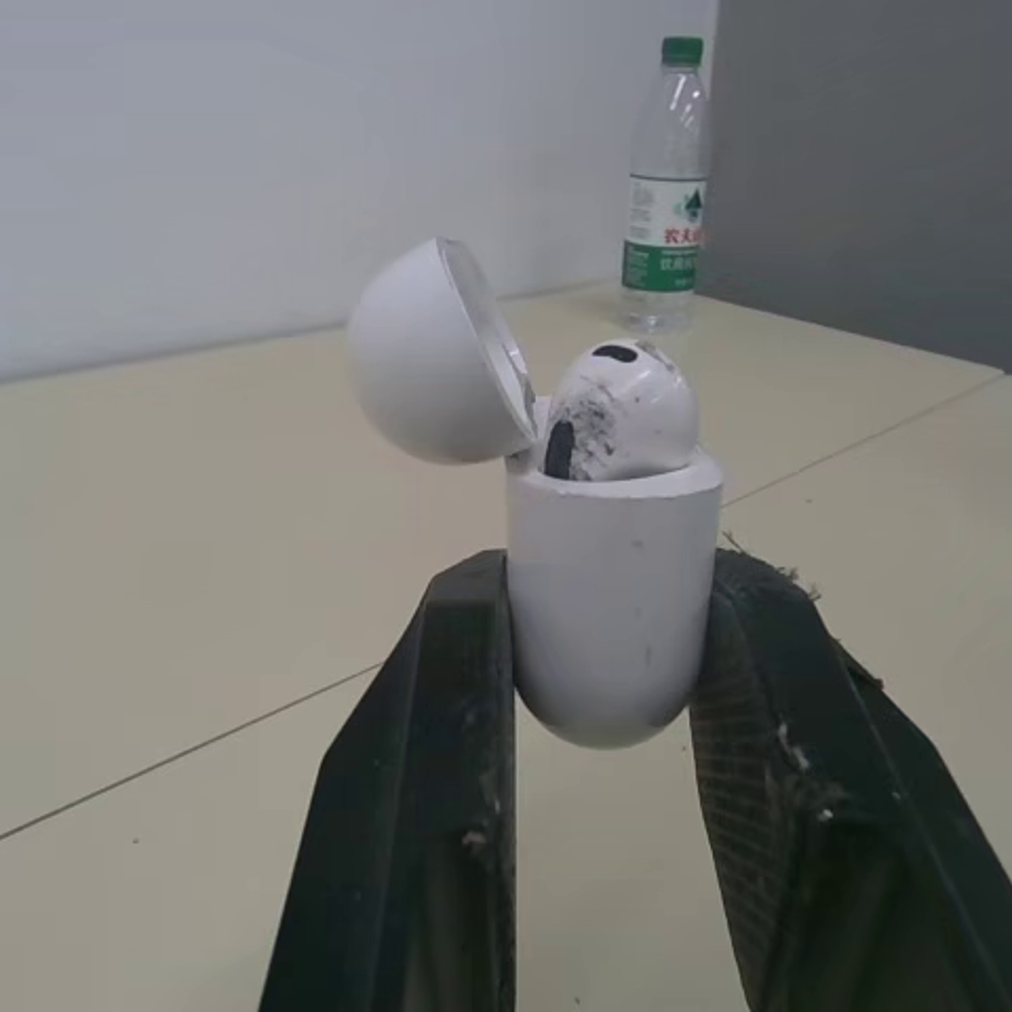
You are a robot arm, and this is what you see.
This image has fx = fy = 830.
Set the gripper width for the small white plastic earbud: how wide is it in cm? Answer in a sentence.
Edge to edge, the small white plastic earbud spans 1.4 centimetres.
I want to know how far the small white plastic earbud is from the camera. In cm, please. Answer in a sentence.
The small white plastic earbud appears at a camera distance of 7.4 centimetres.
